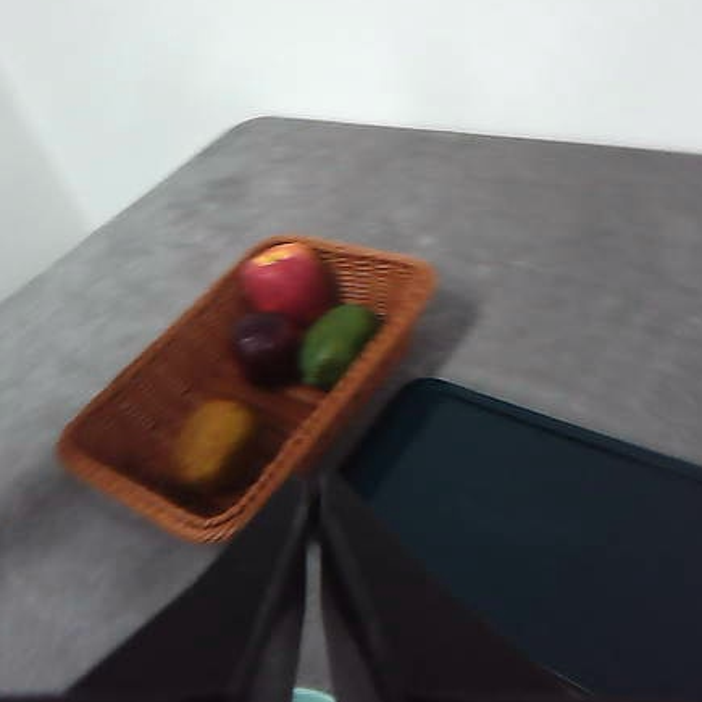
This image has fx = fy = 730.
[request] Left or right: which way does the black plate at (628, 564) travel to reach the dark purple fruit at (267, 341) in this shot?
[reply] left
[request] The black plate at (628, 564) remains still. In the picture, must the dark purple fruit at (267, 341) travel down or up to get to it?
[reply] down
